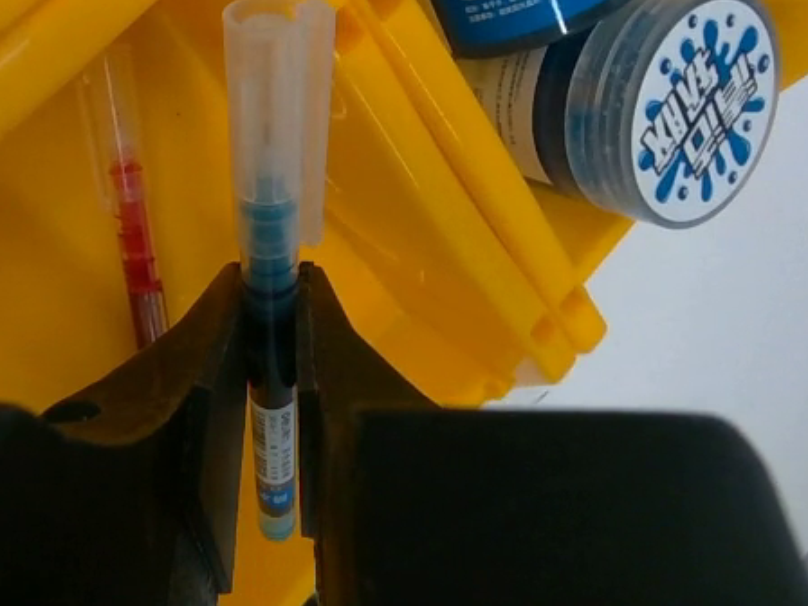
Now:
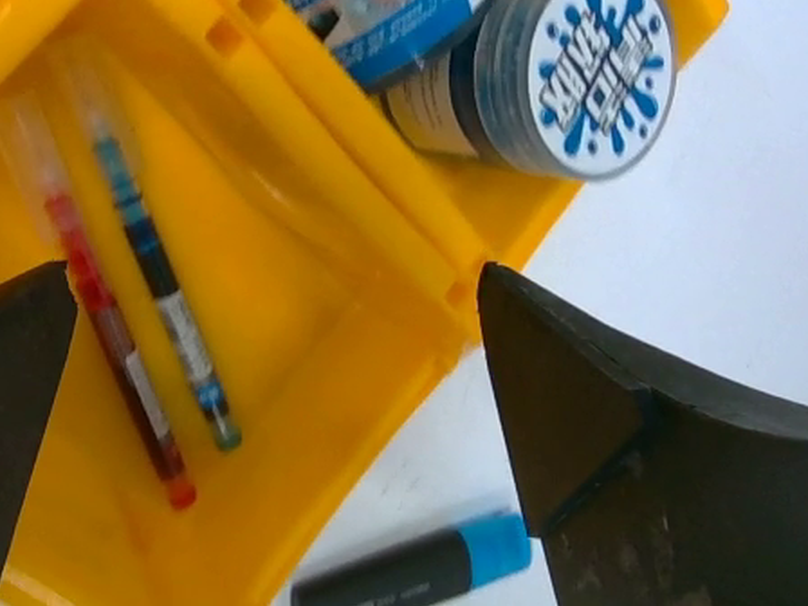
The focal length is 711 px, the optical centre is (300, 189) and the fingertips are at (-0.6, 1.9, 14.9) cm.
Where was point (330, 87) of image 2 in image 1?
[445, 95]
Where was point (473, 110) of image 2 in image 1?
[558, 139]
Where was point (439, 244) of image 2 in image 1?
[533, 278]
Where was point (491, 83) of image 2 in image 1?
[587, 117]
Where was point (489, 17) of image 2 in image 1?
[595, 40]
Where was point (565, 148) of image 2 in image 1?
[657, 193]
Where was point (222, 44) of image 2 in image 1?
[341, 38]
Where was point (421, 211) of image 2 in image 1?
[521, 242]
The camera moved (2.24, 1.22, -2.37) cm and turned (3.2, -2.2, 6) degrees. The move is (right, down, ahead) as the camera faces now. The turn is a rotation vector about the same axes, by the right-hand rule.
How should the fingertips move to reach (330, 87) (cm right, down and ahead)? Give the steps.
Same point in image 1: (445, 95)
Lens distortion: small
Corrected for the turn = (445, 95) rotated by (-3.2, 2.2, -6) degrees = (464, 118)
Disparity in x = 464 - 330 = 134 px
Pixels from centre = 464 - 300 = 164 px
Depth = (focal length * move right - pixels from centre * move ahead) / disparity = (711 * 2.24 - 164 * (-2.37)) / 134 = (1592.64 - (-388.68)) / 134 = 1981.32 / 134 = 14.8 cm
Right of the camera = (x - centre x) * depth / focal length = (330 - 300) * 14.8 / 711 = 0.6 cm
Down from the camera = (y - centre y) * depth / focal length = (87 - 189) * 14.8 / 711 = -2.1 cm
From the fingertips = (right, down, depth) - fingertips = (0.6, -2.1, 14.8) - (-0.6, 1.9, 14.9) = (1.2, -4.0, -0.1) cm
If I closed now, would that point be between the fingertips? no
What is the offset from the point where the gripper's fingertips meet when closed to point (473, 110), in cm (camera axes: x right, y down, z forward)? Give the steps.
Same point in image 1: (558, 139)
Lens distortion: small
Corrected for the turn = (558, 139) rotated by (-3.2, 2.2, -6) degrees = (584, 150)
Disparity in x = 584 - 473 = 111 px
Pixels from centre = 584 - 300 = 284 px
Depth = (focal length * move right - pixels from centre * move ahead) / disparity = (711 * 2.24 - 284 * (-2.37)) / 111 = (1592.64 - (-673.08)) / 111 = 2265.72 / 111 = 20.4 cm
Right of the camera = (x - centre x) * depth / focal length = (473 - 300) * 20.4 / 711 = 5.0 cm
Down from the camera = (y - centre y) * depth / focal length = (110 - 189) * 20.4 / 711 = -2.3 cm
From the fingertips = (right, down, depth) - fingertips = (5.0, -2.3, 20.4) - (-0.6, 1.9, 14.9) = (5.6, -4.2, 5.5) cm
If I closed now, would that point be between the fingertips? no
